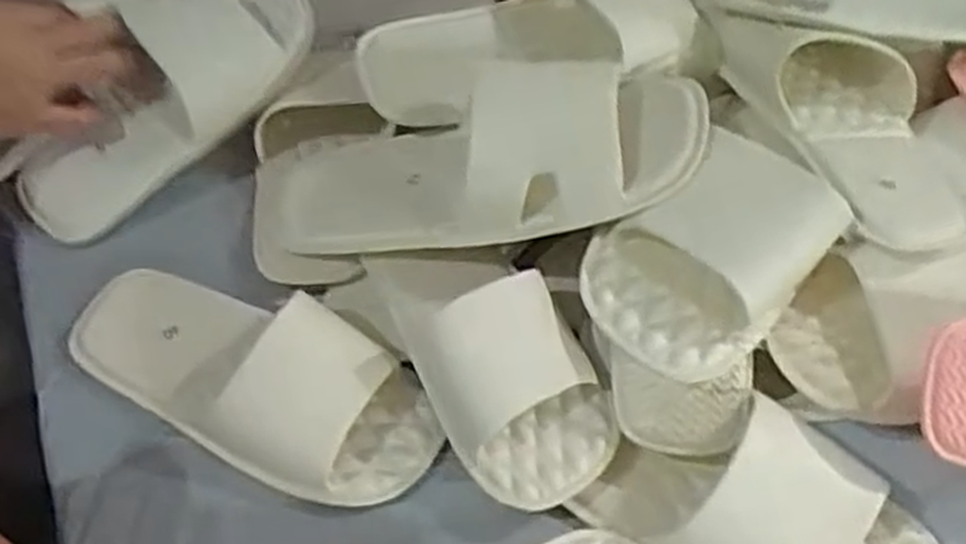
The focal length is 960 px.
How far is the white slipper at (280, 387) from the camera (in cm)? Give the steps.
Opposite edges: (112, 278), (422, 477)
Actual size parallel to the image plane ≈ 21.2 cm
Size in the image = √((422 - 112)² + (477 - 278)²) = 368 px
Depth = focal length · actual size / size in the image = 960 · 21.2 / 368 = 55.3 cm
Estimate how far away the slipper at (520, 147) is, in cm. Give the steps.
Opposite edges: (293, 167), (708, 142)
Actual size parallel to the image plane ≈ 26.2 cm
Size in the image = √((708 - 293)² + (167 - 142)²) = 416 px
Depth = focal length · actual size / size in the image = 960 · 26.2 / 416 = 60.5 cm
